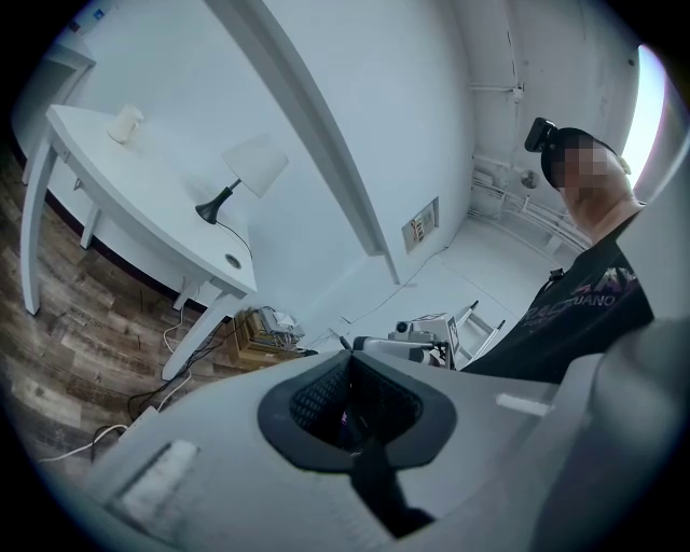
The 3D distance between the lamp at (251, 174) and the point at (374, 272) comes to five feet.
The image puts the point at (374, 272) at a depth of six feet.
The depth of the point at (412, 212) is four feet.
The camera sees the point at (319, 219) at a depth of four feet.
